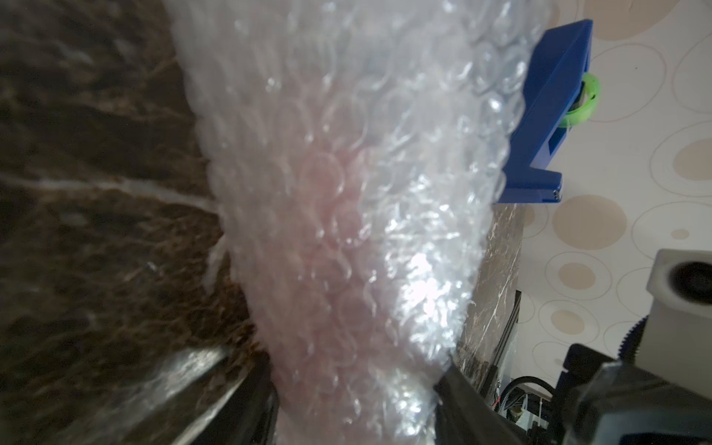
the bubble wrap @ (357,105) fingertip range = 3.4 in
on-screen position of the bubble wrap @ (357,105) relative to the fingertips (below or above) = above
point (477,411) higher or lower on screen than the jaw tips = lower
